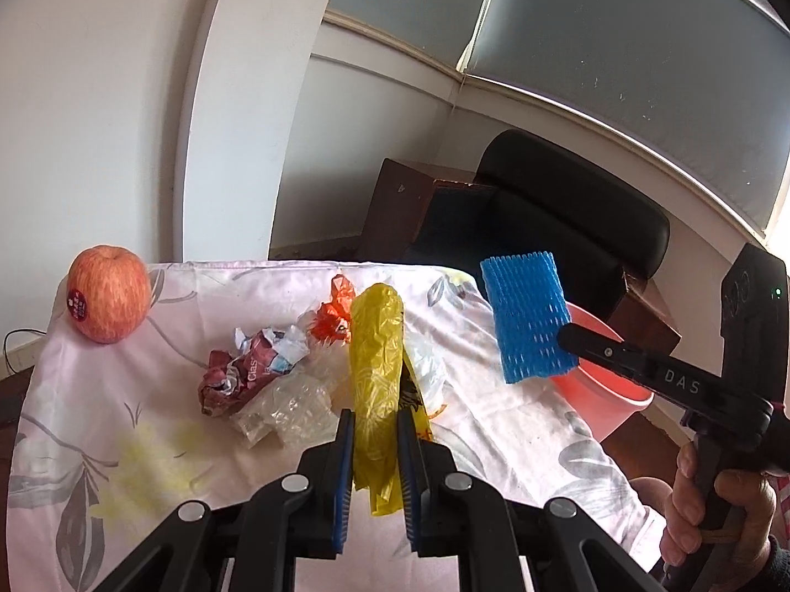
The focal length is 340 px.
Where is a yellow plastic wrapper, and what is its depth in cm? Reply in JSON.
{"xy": [378, 311], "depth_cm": 13.4}
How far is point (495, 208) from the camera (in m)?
1.152
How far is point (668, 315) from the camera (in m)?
0.617
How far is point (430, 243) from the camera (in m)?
0.954
